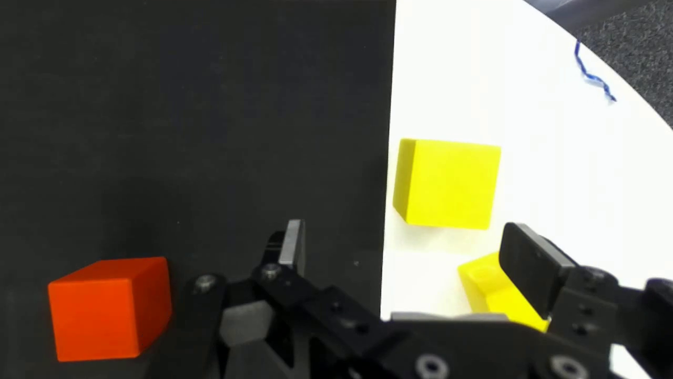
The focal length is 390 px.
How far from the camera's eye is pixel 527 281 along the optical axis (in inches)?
5.65

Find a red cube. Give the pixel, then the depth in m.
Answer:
(94, 316), 0.229 m

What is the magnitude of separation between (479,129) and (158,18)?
231 millimetres

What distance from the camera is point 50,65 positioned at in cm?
26.0

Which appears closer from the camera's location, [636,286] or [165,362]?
[165,362]

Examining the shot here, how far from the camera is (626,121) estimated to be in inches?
10.73

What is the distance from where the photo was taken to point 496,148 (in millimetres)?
219

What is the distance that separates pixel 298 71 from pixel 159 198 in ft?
0.439

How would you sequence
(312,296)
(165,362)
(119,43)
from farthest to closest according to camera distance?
(119,43)
(312,296)
(165,362)

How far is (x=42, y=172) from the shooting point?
272 millimetres

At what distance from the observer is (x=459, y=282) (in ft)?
0.954

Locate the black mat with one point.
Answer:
[225,120]

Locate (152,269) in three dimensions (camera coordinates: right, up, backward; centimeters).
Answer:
(-12.4, -5.2, -25.8)

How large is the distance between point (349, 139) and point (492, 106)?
10.3 cm

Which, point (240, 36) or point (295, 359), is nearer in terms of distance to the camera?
point (295, 359)

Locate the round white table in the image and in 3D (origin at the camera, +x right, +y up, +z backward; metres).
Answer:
[472, 68], at (0.093, 0.084, -0.265)

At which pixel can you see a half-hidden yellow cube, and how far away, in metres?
[488,284], 0.247 metres

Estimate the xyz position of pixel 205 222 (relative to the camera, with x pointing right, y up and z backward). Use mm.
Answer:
(-96, -23, -279)

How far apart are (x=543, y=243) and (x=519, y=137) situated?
0.510 feet

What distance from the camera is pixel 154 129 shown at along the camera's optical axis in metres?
0.268

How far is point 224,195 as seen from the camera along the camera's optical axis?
0.276 metres

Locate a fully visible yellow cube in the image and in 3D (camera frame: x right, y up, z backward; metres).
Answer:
(452, 184), at (0.066, 0.004, -0.221)
